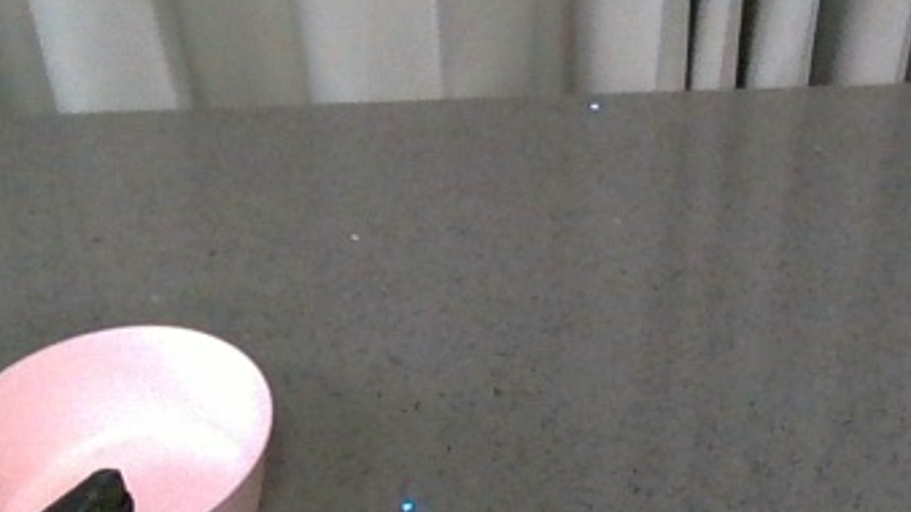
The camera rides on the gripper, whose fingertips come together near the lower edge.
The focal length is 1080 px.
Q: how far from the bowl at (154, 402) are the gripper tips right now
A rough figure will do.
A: Around 37 centimeters
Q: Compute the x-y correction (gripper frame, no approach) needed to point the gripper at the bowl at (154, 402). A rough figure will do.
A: 15 centimeters left, 20 centimeters down
